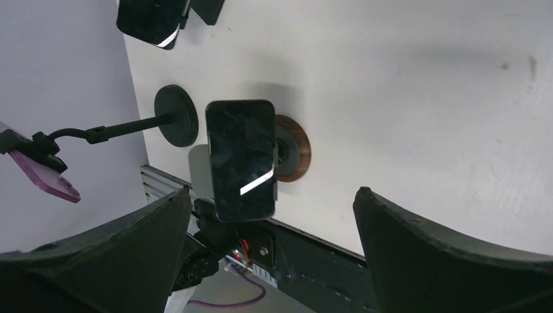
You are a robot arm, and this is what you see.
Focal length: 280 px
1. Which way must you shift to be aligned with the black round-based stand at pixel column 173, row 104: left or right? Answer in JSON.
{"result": "left"}
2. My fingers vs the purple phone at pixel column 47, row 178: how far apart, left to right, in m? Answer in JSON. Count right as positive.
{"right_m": -0.269}
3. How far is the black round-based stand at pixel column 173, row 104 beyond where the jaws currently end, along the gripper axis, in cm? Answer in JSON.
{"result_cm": 29.5}
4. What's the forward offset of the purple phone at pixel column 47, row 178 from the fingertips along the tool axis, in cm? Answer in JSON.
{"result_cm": 10.9}
